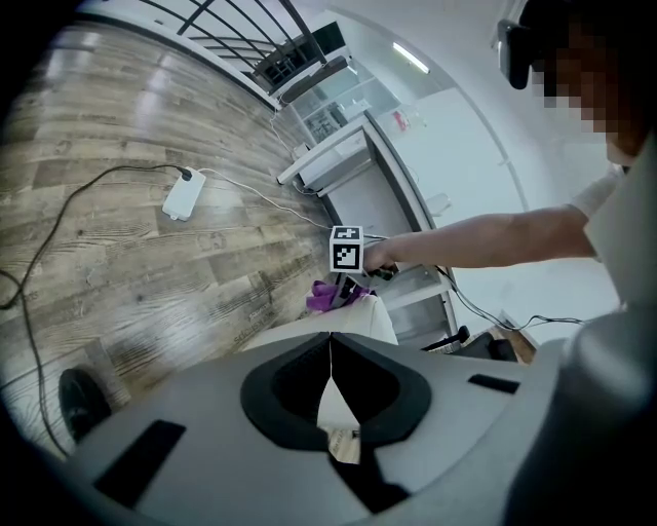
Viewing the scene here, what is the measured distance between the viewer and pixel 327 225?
1545mm

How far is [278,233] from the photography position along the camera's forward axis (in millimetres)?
806

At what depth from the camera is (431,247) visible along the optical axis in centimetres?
25.7

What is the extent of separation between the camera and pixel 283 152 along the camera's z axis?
4.445 ft

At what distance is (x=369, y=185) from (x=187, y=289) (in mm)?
1645

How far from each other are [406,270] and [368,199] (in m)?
0.840

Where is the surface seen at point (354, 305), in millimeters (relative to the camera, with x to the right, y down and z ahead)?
(57, 106, 324)

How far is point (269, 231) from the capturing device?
745mm

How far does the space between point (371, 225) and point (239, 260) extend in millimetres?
1366

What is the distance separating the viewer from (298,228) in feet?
3.305

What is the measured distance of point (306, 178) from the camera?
4.599 ft

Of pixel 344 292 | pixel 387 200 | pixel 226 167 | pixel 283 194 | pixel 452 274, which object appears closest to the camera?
pixel 344 292

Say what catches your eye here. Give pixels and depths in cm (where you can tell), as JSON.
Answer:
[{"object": "white power strip", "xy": [183, 195]}, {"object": "cloth", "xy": [326, 297], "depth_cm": 38.7}]

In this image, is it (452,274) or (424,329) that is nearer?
(452,274)

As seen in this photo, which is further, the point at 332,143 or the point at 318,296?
the point at 332,143

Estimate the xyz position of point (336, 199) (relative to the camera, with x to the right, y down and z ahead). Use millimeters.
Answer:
(90, -635, 1674)

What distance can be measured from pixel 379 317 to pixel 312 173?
142.9 centimetres

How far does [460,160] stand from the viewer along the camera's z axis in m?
1.125
